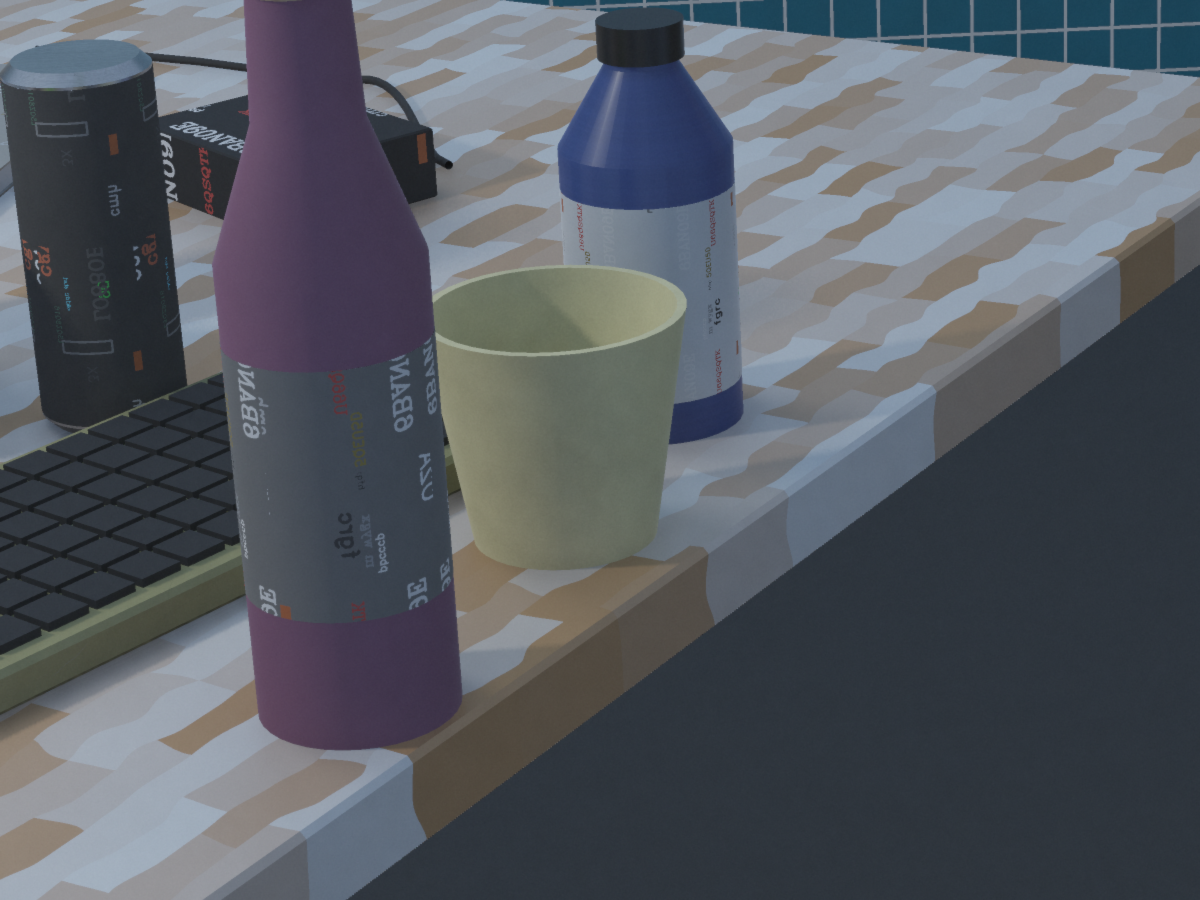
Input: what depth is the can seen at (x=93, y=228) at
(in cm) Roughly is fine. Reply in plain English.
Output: That's 112 cm.
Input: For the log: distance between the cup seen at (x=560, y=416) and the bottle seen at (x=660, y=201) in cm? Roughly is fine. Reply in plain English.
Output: Straight line: 12 cm.
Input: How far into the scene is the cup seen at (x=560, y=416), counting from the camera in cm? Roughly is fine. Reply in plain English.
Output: I'd say 99 cm.
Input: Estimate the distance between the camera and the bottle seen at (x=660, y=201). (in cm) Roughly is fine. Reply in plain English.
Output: 108 cm or so.
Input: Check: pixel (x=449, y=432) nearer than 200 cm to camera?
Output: yep
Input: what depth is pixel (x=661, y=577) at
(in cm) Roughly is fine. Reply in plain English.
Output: It's 101 cm away.
